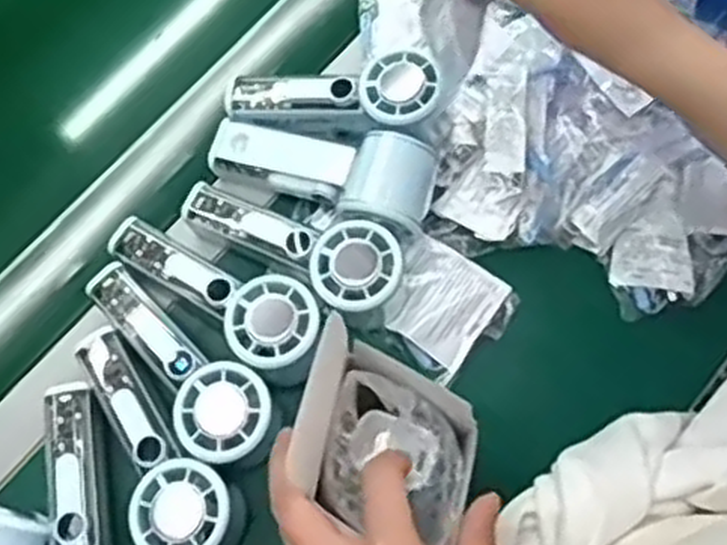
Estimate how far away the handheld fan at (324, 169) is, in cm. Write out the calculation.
Edges: (217, 130), (434, 192)
True size ≈ 15.4 cm
Size in the image = sqrt((434 - 217)^2 + (192 - 130)^2) = 226 px
Focal length ≈ 900 px
Depth = focal length * true size / size in the image = 900 * 15.4 / 226 = 61.3 cm
